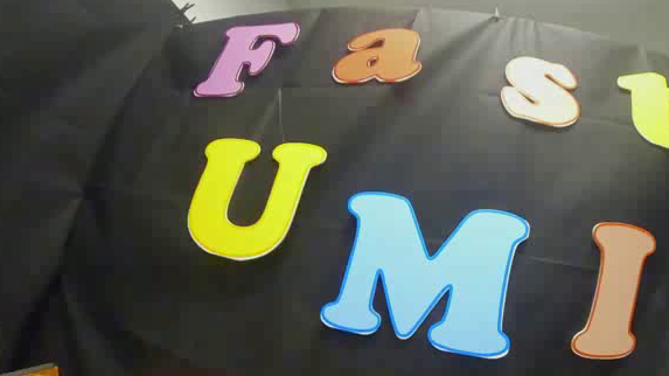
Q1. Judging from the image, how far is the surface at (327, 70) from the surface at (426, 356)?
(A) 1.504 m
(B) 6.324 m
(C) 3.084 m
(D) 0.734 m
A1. D

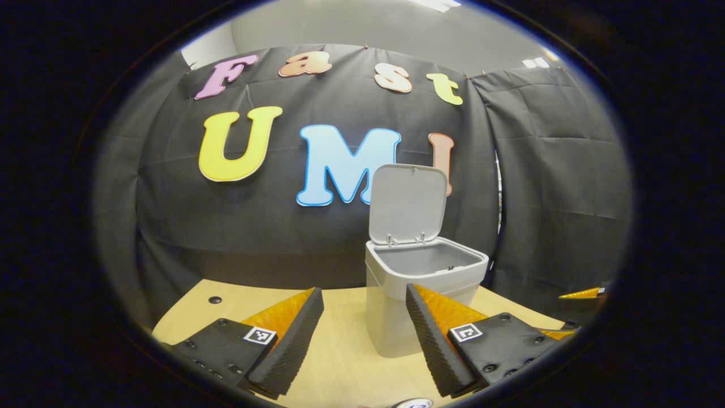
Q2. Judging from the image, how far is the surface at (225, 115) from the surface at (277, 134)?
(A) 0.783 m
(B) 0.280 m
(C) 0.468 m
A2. B

